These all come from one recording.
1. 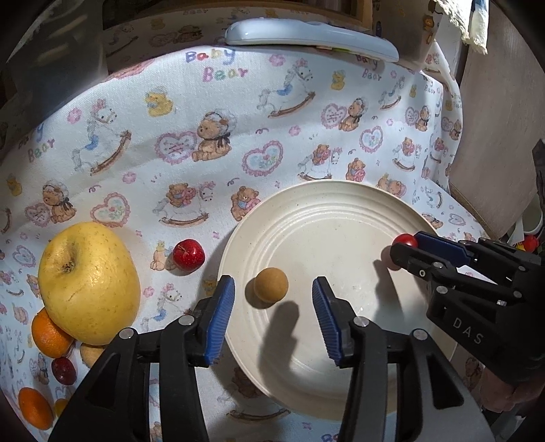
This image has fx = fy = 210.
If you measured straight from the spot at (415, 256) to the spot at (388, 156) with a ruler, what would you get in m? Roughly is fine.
0.15 metres
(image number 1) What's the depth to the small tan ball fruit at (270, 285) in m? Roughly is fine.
0.13 metres
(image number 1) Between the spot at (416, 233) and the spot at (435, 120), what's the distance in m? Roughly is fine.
0.21 metres
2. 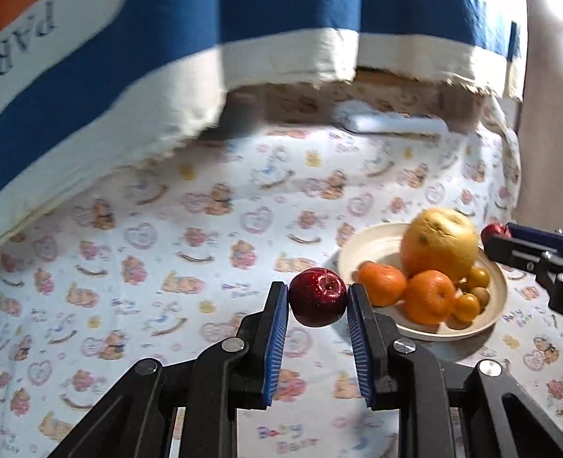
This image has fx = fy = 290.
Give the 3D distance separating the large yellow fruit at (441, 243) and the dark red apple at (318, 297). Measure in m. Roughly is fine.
0.19 metres
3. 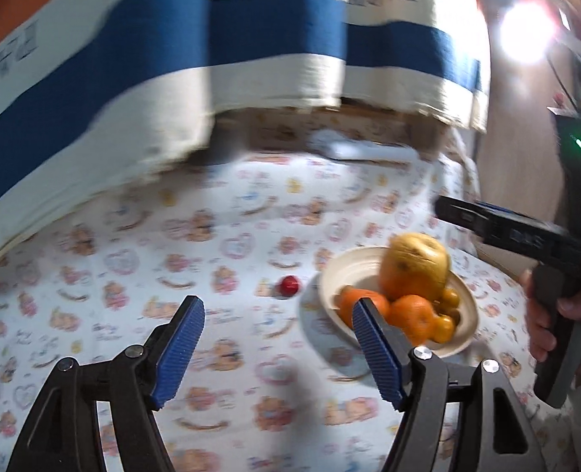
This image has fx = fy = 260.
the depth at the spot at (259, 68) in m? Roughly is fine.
0.18 metres
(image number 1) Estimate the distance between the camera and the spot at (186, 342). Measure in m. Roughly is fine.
0.06 metres
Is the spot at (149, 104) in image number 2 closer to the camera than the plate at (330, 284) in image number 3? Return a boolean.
true
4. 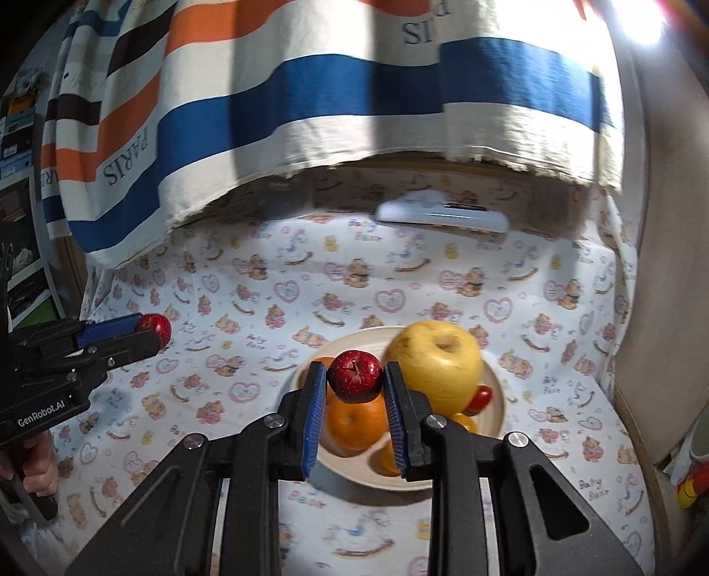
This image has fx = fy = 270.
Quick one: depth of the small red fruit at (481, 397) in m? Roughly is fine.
0.22 metres
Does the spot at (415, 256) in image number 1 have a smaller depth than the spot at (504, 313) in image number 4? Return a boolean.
true
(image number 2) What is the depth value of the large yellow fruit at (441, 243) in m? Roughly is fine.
0.25 metres
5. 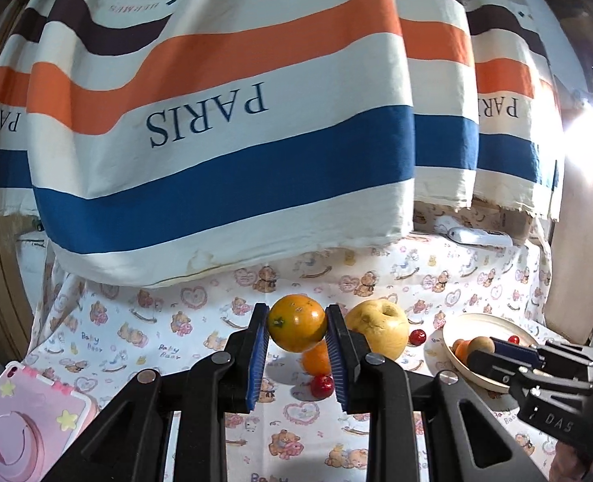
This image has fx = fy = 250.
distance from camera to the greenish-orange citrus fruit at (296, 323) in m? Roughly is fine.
0.10 metres
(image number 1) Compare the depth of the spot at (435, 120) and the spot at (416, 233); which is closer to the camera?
the spot at (416, 233)
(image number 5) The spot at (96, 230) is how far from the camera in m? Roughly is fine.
0.19 metres
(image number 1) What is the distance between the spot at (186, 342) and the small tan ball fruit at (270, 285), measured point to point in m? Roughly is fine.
0.07 metres
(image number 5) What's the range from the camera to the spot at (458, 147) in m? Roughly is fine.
0.23 metres
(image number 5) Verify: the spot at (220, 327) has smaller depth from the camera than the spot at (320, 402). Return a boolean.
false
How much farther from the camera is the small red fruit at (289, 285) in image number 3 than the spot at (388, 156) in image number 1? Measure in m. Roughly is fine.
0.07 metres
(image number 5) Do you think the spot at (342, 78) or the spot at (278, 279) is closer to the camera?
the spot at (342, 78)
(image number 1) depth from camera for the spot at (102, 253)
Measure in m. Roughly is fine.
0.10 metres
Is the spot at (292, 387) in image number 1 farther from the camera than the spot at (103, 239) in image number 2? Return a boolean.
false
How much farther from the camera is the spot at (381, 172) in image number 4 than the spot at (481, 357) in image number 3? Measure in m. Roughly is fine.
0.17 metres
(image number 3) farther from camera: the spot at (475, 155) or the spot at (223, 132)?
the spot at (475, 155)
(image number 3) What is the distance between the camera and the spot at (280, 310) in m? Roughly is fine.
0.27 metres
